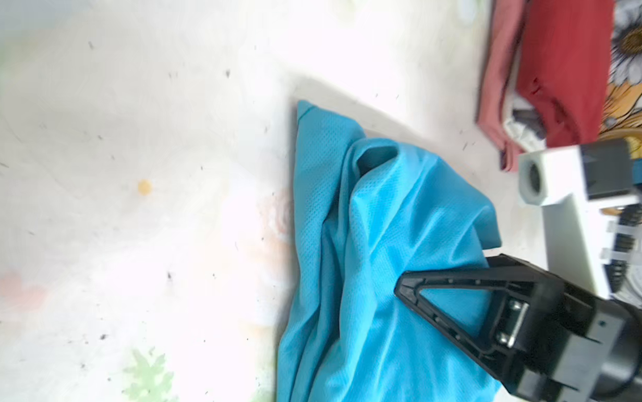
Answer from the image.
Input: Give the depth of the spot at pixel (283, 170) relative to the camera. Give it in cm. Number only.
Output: 20.2
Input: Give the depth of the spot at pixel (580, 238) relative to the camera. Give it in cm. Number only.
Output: 22.7
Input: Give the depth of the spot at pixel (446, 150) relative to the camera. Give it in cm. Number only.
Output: 33.5
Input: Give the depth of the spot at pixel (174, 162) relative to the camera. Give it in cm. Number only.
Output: 15.6
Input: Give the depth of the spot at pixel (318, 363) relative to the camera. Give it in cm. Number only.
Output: 19.2
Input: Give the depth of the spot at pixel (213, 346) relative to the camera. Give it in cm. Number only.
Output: 16.6
